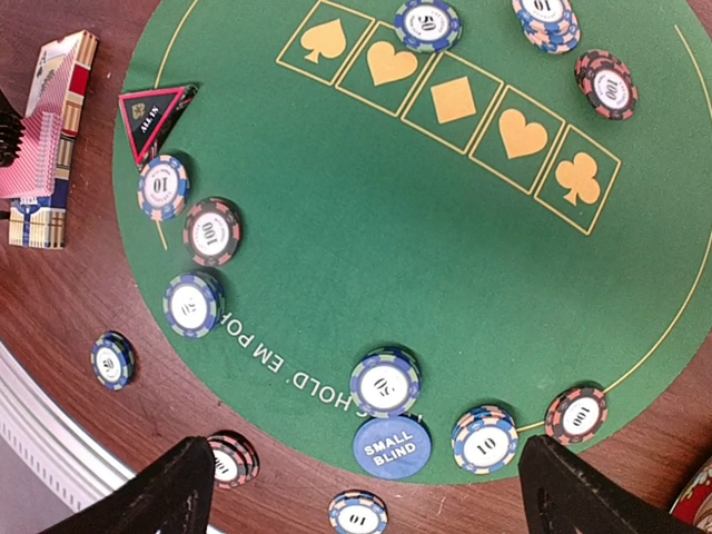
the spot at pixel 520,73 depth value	20.0 cm.
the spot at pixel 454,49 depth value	20.3 cm.
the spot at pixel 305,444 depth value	22.6 cm.
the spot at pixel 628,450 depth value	20.5 cm.
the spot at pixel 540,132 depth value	20.1 cm.
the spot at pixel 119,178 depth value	23.1 cm.
